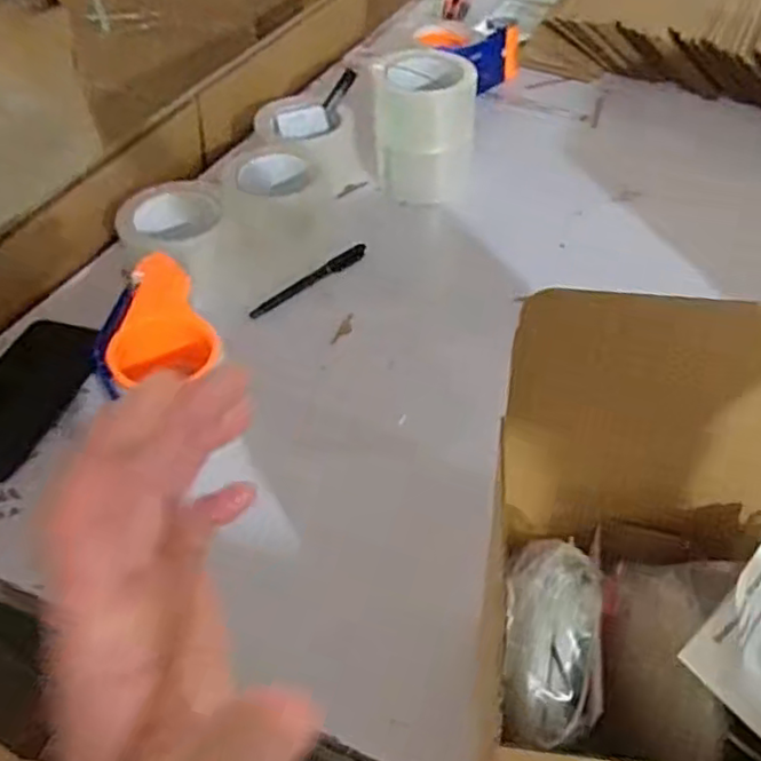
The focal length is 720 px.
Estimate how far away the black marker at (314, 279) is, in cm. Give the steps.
Edge pixels: (249, 316), (366, 247)
Real size across the view ≈ 12.9 cm
Apparent size = sqrt((366 - 249)^2 + (316 - 247)^2) = 136 px
Distance from the camera = focal length * real size / apparent size = 720 * 12.9 / 136 = 68.3 cm
